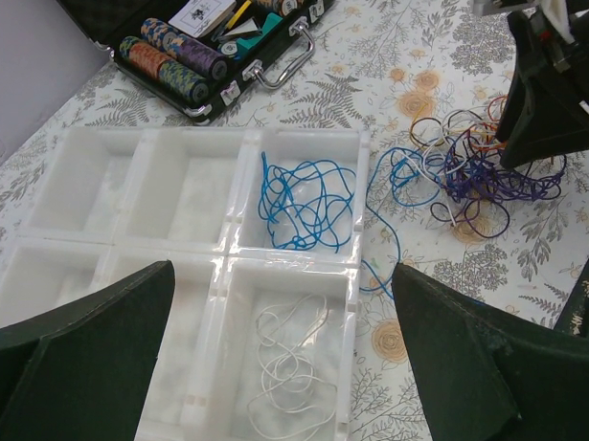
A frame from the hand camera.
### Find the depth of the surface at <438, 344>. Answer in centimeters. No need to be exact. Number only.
11

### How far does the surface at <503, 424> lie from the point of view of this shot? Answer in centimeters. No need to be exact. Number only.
8

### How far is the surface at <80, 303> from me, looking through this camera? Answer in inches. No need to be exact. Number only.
4

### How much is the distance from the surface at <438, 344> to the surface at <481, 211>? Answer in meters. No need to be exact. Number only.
0.34

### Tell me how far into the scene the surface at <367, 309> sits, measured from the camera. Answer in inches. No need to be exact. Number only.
15

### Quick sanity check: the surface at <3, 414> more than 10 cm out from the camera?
No.

